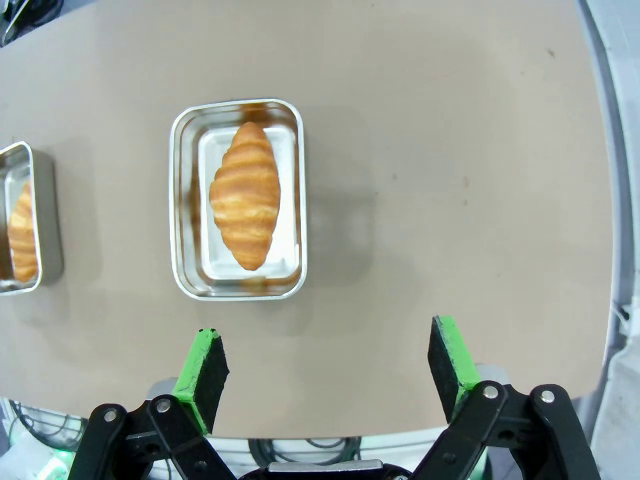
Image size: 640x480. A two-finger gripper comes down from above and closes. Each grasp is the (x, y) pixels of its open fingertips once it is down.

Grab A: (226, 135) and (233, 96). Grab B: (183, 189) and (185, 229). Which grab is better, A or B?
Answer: A

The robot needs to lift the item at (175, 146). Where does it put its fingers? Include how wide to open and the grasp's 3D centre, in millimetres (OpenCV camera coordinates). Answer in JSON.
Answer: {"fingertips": [[166, 211], [203, 207]], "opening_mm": 43, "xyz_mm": [-143, -39, 361]}

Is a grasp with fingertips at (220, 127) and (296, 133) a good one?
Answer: No

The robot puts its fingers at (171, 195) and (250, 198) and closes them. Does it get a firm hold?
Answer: No

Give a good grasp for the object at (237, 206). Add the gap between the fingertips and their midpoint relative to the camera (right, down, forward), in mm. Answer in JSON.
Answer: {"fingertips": [[206, 196], [291, 195]], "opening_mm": 86, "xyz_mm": [-72, -51, 351]}

